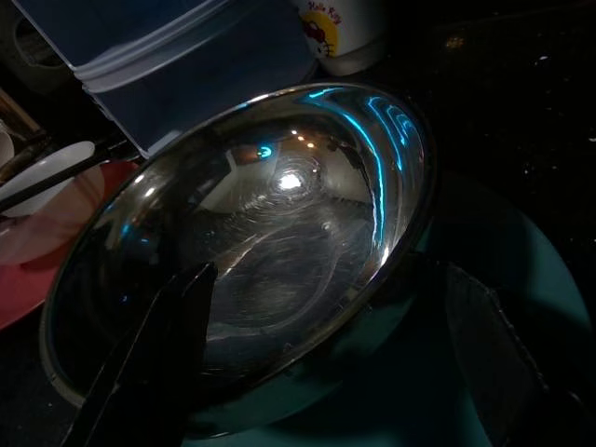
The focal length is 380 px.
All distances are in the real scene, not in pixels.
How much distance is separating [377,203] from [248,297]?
0.236 feet

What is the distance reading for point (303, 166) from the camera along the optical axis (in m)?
0.20

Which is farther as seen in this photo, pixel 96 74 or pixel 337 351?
pixel 96 74

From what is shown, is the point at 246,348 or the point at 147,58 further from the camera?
the point at 147,58

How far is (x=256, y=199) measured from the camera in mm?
205

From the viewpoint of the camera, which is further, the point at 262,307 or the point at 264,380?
the point at 262,307

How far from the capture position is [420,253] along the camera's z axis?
103mm

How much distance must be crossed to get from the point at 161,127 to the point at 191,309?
324mm

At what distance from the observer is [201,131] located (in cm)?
20.8

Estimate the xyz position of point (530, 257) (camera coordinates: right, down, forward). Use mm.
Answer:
(90, 15, 143)

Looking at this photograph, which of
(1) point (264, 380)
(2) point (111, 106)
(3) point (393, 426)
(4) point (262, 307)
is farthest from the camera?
(2) point (111, 106)

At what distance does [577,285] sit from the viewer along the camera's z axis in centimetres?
13.8

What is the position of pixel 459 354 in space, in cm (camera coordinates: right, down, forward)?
(4.0, 3.4, 9.2)

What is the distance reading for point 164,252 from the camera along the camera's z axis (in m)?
0.20

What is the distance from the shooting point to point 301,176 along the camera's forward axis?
0.20m

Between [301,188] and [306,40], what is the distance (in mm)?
211

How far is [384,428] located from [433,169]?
0.08 m

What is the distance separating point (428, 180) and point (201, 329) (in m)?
0.08

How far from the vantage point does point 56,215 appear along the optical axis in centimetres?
31.7

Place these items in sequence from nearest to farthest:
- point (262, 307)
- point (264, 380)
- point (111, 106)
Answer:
point (264, 380), point (262, 307), point (111, 106)

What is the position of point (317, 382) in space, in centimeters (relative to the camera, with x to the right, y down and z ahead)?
(0.5, 4.3, 9.7)

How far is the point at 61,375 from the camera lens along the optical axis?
124mm

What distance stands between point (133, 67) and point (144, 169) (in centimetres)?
14.2
